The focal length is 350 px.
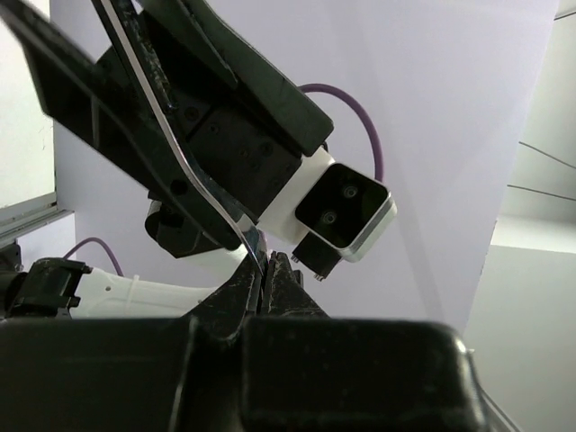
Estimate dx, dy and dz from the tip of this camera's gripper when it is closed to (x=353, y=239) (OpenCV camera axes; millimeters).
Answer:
(43, -6, 34)

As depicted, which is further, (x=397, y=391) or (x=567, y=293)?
(x=567, y=293)

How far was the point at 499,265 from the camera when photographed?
1.379 metres

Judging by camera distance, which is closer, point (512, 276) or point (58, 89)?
point (58, 89)

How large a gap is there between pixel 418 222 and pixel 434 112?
0.795 ft

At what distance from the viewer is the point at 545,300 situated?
1.427 m

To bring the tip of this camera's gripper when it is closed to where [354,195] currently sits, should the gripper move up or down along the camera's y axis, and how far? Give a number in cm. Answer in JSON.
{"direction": "up", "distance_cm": 2.9}

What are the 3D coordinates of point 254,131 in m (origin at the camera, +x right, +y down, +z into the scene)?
(-0.013, -0.042, 0.171)

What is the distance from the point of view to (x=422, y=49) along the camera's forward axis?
2.310 ft

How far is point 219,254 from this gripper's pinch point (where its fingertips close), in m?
0.203

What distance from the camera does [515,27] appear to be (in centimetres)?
70.6

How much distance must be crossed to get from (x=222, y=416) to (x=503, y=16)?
89.9 cm

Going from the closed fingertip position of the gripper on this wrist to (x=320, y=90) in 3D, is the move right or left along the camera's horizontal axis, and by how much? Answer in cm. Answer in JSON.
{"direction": "right", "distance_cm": 8.5}

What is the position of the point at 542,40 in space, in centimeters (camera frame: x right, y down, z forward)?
(53.6, -36.8, 71.8)

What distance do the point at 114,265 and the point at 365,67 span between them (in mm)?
680

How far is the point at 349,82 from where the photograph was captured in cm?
71.1

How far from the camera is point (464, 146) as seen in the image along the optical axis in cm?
76.2

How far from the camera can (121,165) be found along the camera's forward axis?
15.7 cm

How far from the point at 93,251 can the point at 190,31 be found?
2.494 feet

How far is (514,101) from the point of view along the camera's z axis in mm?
746

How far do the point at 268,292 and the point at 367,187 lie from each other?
11.1 centimetres

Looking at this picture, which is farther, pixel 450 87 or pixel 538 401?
pixel 538 401

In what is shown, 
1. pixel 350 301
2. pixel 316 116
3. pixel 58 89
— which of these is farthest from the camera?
pixel 350 301

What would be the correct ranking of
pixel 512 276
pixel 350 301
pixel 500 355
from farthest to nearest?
pixel 500 355 > pixel 512 276 > pixel 350 301

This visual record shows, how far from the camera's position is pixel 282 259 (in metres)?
0.129

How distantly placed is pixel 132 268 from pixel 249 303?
2.550ft

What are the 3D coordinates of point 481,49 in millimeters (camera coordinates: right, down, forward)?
(407, -347, 712)
